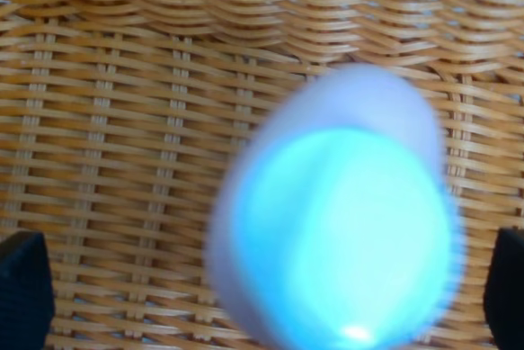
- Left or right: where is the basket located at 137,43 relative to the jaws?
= left
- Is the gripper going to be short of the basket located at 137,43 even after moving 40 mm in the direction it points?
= yes
